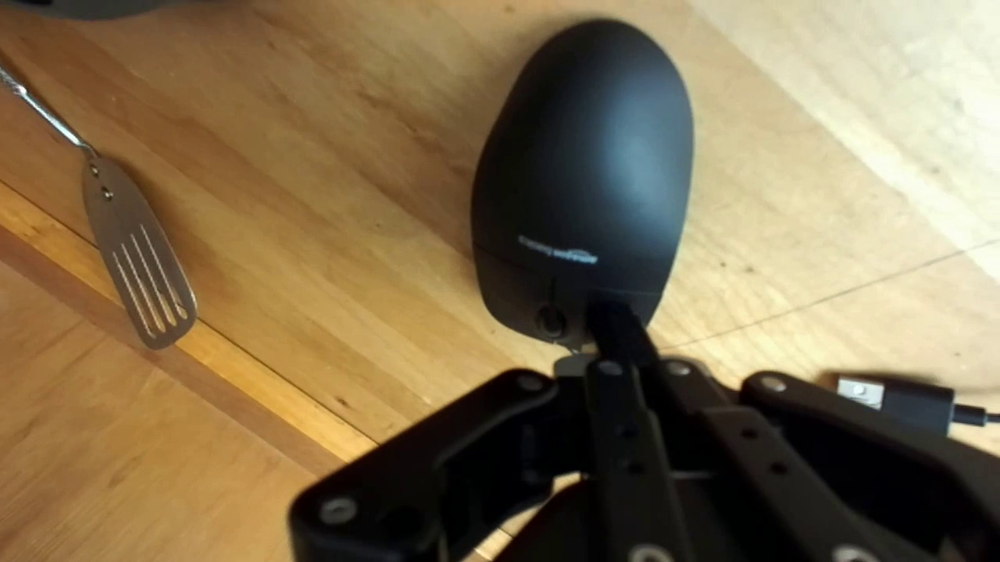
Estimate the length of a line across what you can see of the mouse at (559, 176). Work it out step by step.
Physical span ≈ 5.7 cm
Edges: (479, 161), (687, 201)
Span in pixels = √((687 - 479)² + (201 - 161)²) = 212 px
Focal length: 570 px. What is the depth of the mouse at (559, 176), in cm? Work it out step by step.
Depth = focal length · physical span / span in pixels = 570 · 5.7 / 212 = 15.3 cm
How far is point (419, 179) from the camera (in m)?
0.198
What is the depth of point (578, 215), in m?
0.147
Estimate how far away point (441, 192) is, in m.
0.199
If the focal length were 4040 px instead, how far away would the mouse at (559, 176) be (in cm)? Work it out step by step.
Depth = focal length · physical span / span in pixels = 4040 · 5.7 / 212 = 108.6 cm
